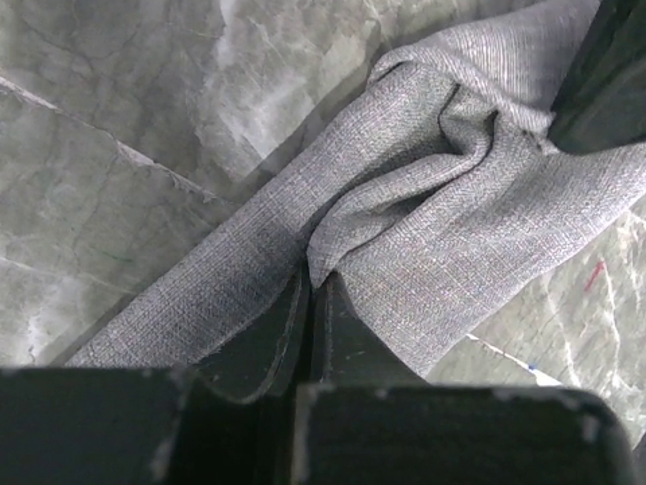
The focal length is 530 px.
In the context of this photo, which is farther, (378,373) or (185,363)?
(185,363)

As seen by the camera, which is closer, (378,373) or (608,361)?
(378,373)

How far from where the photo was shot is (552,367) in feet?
0.754

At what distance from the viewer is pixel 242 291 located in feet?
0.468

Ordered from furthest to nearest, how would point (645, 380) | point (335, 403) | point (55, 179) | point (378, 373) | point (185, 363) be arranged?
point (645, 380) > point (185, 363) > point (55, 179) > point (378, 373) > point (335, 403)

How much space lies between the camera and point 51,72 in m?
0.111

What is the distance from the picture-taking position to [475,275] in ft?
0.528

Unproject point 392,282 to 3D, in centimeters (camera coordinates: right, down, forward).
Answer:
(2.0, 1.1, 15.4)

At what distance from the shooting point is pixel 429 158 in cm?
14.5

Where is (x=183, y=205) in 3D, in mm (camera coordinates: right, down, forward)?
(-35, -9, 134)

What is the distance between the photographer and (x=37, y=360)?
133mm

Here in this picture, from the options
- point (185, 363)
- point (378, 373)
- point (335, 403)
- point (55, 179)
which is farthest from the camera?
point (185, 363)

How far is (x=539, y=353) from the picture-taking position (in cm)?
22.2

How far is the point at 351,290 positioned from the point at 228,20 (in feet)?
0.254

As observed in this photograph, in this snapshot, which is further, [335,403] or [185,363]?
[185,363]

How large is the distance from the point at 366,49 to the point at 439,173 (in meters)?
0.039

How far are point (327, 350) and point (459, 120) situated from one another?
8.5cm

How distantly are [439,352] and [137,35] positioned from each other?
4.95 inches

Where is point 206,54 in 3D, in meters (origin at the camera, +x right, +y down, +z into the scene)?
(-0.027, -0.044, 0.122)

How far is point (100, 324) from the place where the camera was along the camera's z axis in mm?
137

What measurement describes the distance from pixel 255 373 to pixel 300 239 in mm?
69

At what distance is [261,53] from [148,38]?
0.026 m

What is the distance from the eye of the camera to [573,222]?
6.20 inches
